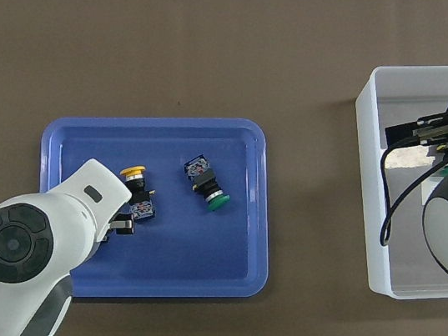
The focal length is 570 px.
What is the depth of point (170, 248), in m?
0.868
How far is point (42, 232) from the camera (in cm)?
50.1
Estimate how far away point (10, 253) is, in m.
0.498
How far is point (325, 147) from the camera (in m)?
0.893
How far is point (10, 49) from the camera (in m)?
0.914
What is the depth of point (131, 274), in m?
0.860
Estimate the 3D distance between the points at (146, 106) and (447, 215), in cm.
55.7
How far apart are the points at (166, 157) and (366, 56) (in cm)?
36.4
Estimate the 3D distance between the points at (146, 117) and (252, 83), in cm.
18.0
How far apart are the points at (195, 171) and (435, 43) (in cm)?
44.8
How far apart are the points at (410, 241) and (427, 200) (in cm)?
3.4
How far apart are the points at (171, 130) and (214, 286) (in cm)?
24.6
